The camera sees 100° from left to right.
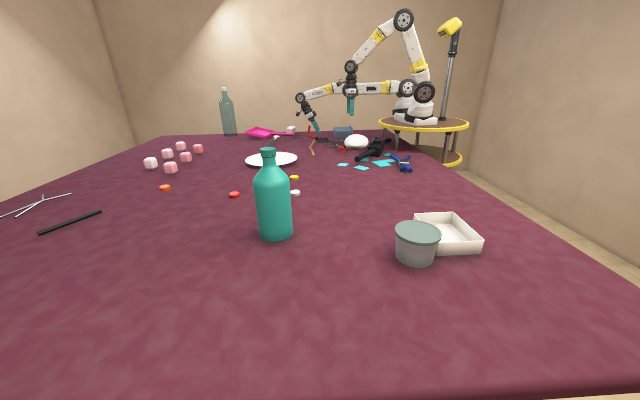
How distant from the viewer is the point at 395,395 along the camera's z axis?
16.41 inches

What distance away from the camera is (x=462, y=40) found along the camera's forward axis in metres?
2.994

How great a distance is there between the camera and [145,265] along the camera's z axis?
0.714m

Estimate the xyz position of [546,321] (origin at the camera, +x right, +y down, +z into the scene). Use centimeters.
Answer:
(44.4, 23.8, 53.0)

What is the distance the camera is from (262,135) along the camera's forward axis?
83.82 inches

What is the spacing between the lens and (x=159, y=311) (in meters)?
0.571

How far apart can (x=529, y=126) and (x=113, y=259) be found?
3292 millimetres

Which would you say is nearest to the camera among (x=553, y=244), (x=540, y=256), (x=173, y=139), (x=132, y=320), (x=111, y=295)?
(x=132, y=320)

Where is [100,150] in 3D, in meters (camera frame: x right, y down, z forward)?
(-2.193, -0.494, 2.705)

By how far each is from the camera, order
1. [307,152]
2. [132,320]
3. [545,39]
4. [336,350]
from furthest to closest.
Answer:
[545,39], [307,152], [132,320], [336,350]

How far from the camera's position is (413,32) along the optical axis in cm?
144.0

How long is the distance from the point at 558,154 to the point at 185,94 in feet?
12.220

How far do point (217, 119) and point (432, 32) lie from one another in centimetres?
259.7

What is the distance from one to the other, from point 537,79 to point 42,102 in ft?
13.805

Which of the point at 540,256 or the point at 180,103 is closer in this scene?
the point at 540,256

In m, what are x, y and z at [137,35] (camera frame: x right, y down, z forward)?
(-1.893, -1.707, 2.809)

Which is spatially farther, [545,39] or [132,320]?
[545,39]

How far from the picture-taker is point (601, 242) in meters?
1.998

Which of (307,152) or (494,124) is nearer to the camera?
(307,152)

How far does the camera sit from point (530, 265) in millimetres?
685

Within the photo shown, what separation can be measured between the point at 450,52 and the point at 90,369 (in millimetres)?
2088

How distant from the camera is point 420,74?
1.534 m

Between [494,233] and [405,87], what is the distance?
1.339 m
